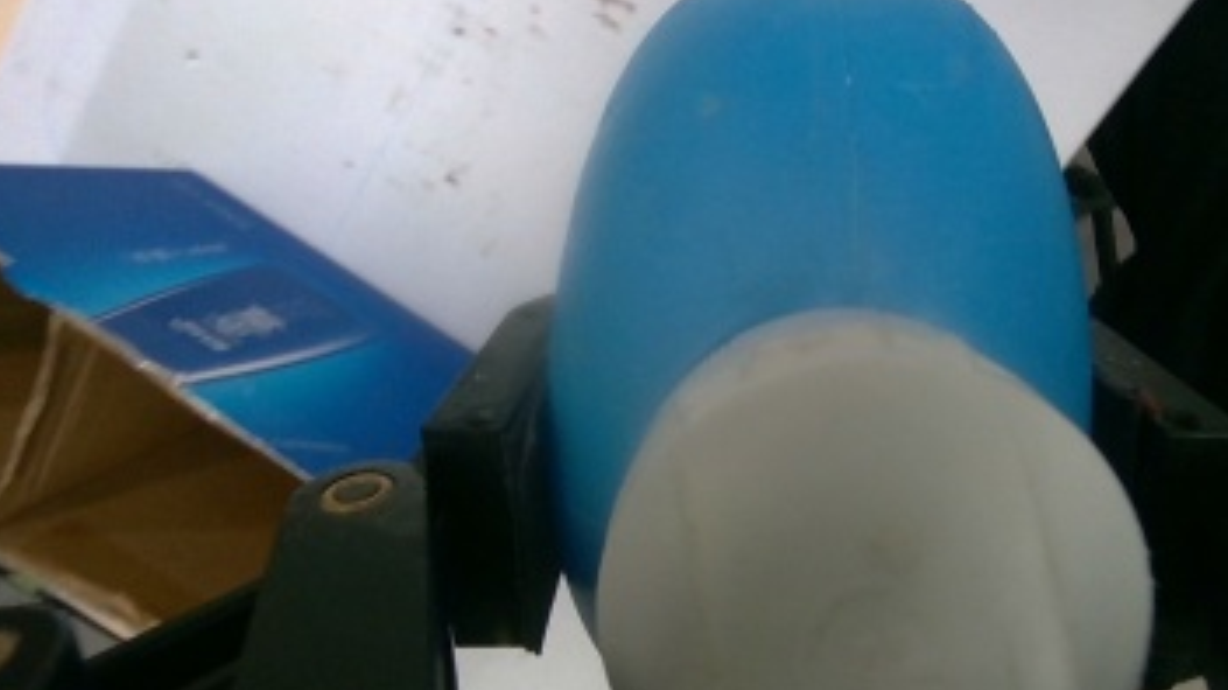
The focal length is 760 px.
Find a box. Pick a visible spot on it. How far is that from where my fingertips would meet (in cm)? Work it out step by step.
Where the fingertips would meet: pixel (786, 337), depth ~ 11.2 cm
Box: pixel (204, 369), depth ~ 27.5 cm
Forward = object depth - fingertip depth = 27.5 - 11.2 = 16.3 cm
Right of the fingertips ~ -19.7 cm
Down from the fingertips ~ 2.1 cm
Straight-line distance = sqrt(forward**2 + right**2 + down**2) = sqrt(16.3**2 + (-19.7)**2 + 2.1**2) = 25.7 cm
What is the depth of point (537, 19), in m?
0.389
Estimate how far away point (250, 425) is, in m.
0.264
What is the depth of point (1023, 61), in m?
0.375
